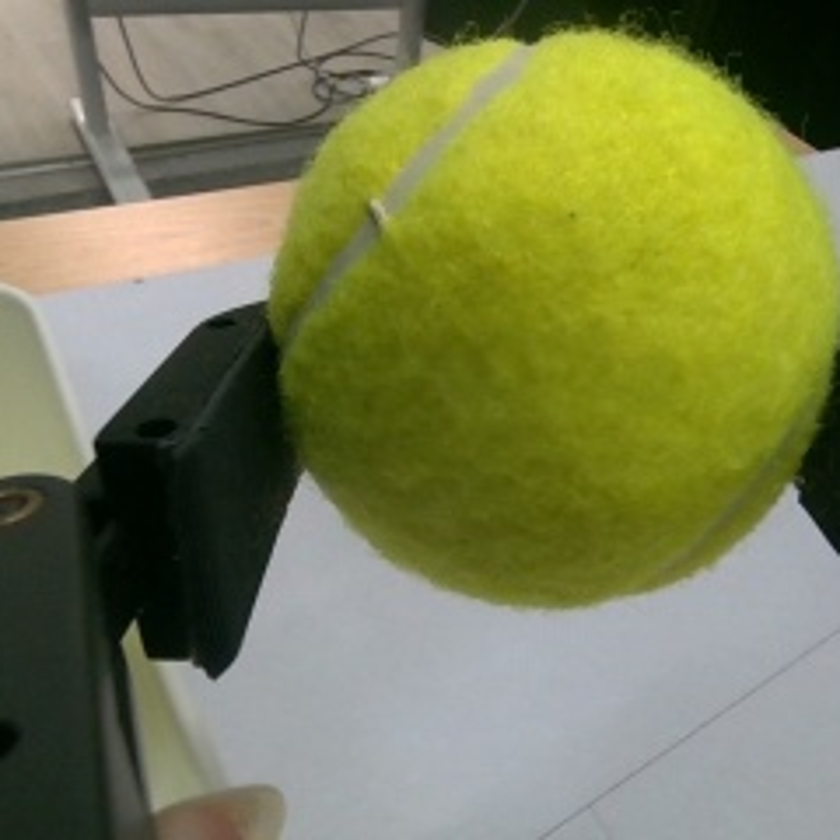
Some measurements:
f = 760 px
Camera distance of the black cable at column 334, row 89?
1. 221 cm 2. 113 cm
1.
